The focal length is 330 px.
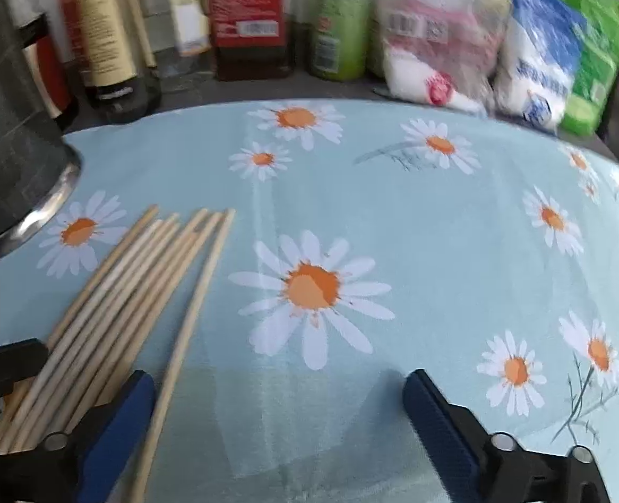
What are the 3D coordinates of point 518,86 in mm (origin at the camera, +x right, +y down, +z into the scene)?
(211, -167, 245)

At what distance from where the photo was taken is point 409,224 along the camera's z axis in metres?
0.166

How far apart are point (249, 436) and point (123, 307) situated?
0.255 ft

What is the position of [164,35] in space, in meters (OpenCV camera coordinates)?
(-0.108, -0.177, 0.201)

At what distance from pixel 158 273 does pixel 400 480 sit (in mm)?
132

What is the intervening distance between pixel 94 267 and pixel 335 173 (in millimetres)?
140

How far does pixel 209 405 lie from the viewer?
0.345 ft

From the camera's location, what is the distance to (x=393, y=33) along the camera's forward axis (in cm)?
21.8

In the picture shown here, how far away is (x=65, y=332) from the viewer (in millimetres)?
114

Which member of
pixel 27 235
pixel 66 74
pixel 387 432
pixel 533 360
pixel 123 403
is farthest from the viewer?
pixel 66 74

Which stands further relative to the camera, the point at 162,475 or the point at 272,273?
the point at 272,273

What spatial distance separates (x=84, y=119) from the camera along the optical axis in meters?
0.227

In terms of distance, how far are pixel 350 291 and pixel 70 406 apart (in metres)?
0.129

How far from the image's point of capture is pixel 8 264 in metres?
0.133

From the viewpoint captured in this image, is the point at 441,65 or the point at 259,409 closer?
the point at 259,409

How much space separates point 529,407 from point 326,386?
96mm

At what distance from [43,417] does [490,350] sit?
19.8cm

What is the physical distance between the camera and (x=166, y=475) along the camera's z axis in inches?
3.42

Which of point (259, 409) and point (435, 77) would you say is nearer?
point (259, 409)

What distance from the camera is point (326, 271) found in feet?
0.475

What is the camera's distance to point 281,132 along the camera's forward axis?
20.8cm

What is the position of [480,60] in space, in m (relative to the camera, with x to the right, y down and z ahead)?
(0.151, -0.168, 0.221)

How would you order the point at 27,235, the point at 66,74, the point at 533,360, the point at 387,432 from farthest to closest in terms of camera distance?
the point at 66,74
the point at 27,235
the point at 533,360
the point at 387,432
